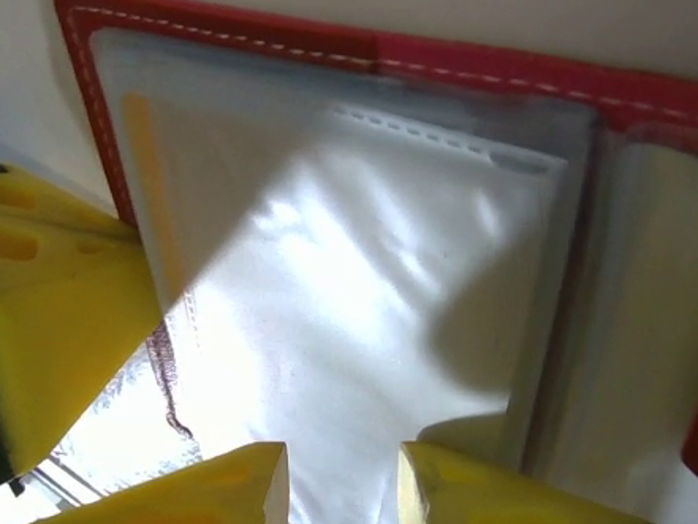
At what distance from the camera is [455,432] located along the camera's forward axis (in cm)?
8.7

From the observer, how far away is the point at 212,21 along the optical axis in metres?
0.080

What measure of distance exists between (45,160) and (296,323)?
74 millimetres

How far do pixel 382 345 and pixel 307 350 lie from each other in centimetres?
1.5

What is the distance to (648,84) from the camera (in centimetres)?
5.6

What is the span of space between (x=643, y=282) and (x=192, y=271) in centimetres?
6.5

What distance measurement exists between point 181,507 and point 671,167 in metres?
0.063

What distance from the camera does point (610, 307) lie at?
0.228 feet

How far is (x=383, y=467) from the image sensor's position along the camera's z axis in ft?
0.330

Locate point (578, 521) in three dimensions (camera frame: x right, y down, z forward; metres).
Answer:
(0.025, 0.028, 0.068)

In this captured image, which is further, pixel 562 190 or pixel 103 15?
pixel 103 15

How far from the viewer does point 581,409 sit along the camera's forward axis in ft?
0.260

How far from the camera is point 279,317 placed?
9.4 centimetres

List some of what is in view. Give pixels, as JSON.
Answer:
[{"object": "clear sleeves", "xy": [358, 268]}]

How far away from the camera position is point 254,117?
0.074 m

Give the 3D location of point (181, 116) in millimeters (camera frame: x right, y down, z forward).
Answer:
(-22, -19, 81)

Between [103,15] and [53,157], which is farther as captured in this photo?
[53,157]

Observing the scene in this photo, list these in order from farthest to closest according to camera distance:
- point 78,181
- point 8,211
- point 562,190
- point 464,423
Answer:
point 78,181 > point 8,211 > point 464,423 > point 562,190
